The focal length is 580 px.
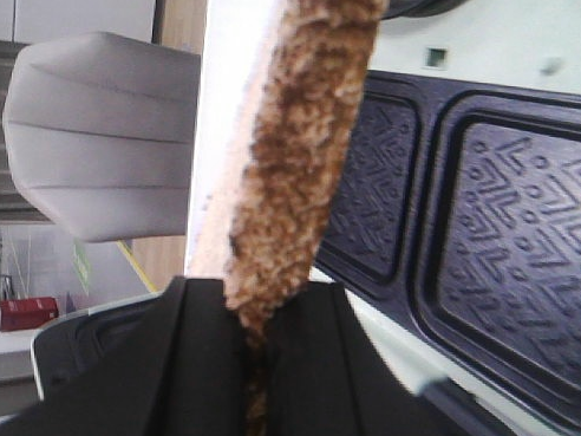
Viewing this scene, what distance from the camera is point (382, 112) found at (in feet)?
1.148

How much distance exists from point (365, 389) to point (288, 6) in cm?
6.0

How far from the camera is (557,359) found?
0.260 m

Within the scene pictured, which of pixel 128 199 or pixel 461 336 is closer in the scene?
pixel 461 336

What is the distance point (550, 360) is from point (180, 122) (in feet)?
4.316

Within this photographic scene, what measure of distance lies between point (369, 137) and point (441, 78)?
0.219 ft

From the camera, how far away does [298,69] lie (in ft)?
0.305

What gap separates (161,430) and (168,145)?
148.8 centimetres

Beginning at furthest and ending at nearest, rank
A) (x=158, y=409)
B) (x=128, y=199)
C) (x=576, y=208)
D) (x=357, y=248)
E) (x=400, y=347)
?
1. (x=128, y=199)
2. (x=357, y=248)
3. (x=400, y=347)
4. (x=576, y=208)
5. (x=158, y=409)

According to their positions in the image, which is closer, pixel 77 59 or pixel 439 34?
pixel 439 34

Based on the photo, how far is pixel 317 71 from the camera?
9.3 cm

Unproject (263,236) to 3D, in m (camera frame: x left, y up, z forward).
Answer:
(0.005, -0.003, 0.101)

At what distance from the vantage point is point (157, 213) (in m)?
1.466

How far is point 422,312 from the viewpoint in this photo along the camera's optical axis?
1.070 feet

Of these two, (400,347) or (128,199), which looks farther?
(128,199)

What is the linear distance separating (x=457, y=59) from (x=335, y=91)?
225 mm

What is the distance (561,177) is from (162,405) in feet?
0.739

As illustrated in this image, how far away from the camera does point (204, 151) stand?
73.2cm

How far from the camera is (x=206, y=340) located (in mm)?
93

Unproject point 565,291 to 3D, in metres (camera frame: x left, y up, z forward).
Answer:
(-0.116, -0.031, 0.256)

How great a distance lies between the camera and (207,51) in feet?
2.379

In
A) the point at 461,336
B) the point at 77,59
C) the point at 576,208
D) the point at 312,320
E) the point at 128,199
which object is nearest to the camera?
the point at 312,320

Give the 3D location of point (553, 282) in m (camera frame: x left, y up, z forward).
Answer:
(-0.113, -0.028, 0.261)
